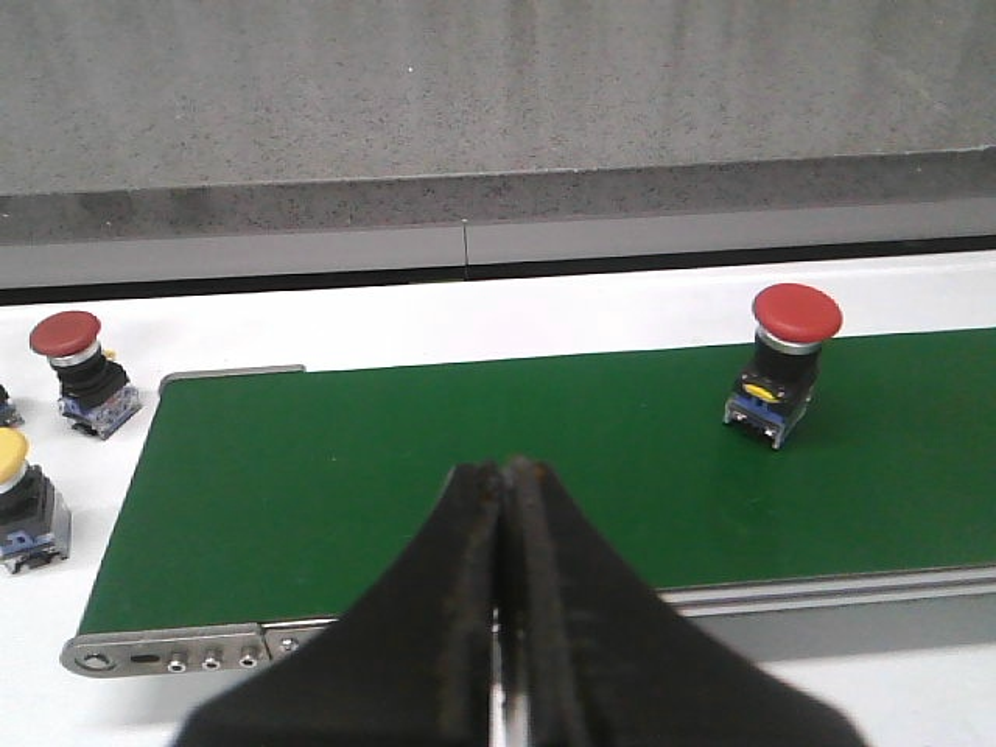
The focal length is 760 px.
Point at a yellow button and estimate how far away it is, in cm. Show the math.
Pixel: (11, 439)
Edges: (14, 430), (14, 475)
Span in the image = 475 - 430 = 45 px
Real span ~ 2.4 cm
Depth = focal length * real span / span in the image = 760 * 2.4 / 45 = 40.5 cm
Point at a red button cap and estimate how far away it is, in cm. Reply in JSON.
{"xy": [797, 312], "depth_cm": 35.5}
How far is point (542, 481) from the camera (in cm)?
10.7
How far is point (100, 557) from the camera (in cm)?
41.7
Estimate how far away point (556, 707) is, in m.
0.07
